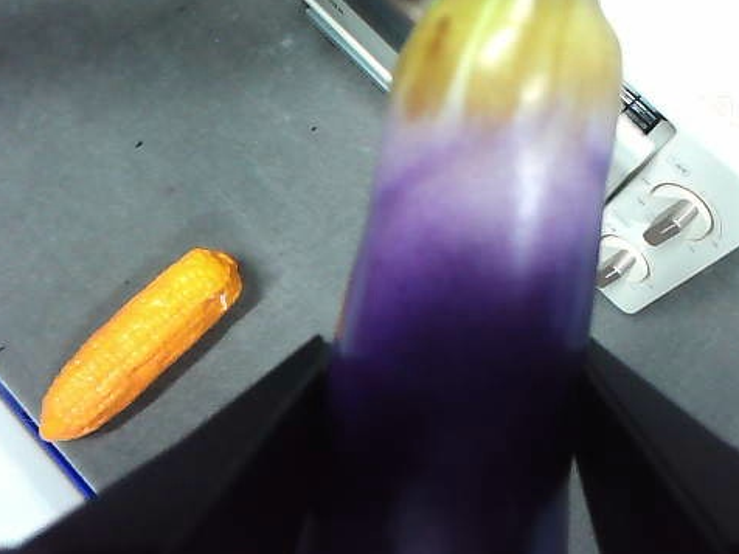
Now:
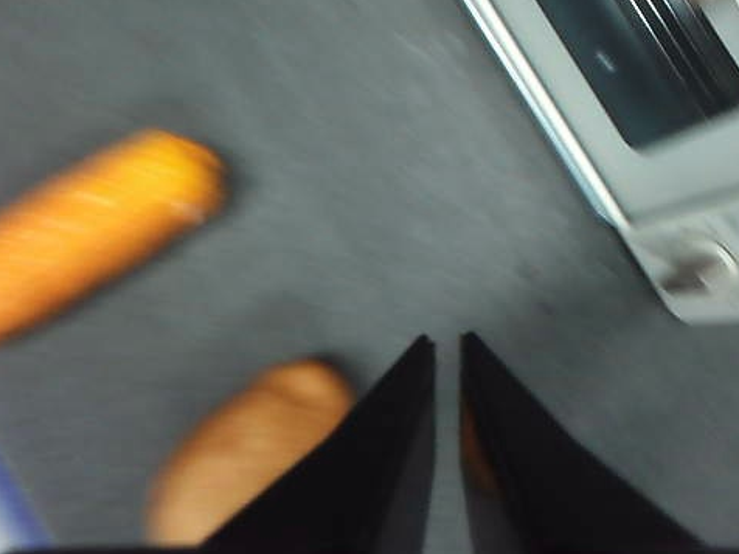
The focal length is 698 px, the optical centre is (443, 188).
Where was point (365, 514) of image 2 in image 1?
on the gripper
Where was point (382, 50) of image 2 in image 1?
[349, 157]
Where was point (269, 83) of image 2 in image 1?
[267, 200]
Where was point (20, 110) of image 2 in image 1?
[91, 260]
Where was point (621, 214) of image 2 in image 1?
hidden
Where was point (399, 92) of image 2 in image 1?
[368, 185]
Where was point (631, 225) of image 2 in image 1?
hidden
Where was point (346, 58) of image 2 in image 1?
[322, 169]
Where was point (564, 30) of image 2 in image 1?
hidden
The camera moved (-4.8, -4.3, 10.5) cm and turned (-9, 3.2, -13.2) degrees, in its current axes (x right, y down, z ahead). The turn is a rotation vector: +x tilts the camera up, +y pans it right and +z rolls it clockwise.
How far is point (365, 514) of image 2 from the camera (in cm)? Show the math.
Match in image 1: it moves with the camera, so can't triangulate
Estimated depth ≈ 7.1 cm
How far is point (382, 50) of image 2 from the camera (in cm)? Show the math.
Match in image 1: (349, 157)
Lens distortion: small
Without the rotation = (349, 157) rotated by (9, -3.2, 13.2) degrees = (329, 20)
Shift in x = 329 − 382 = -53 px
Pixels from centre = 329 − 443 = -114 px
Depth = (focal length × move right − pixels from centre × move ahead) ÷ shift = (698 × (-4.8) − (-114) × 10.5) ÷ (-53) = (-3350.4 − (-1197)) ÷ (-53) = -2153.4 ÷ (-53) = 40.6 cm
